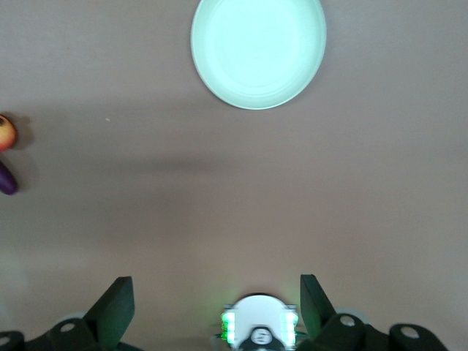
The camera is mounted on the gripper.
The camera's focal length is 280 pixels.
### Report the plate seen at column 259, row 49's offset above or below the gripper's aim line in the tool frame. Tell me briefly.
Target offset 24.4 centimetres up.

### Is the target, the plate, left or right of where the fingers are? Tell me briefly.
Right, I think.

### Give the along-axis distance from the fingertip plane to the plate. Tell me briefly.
It's 36.3 centimetres.

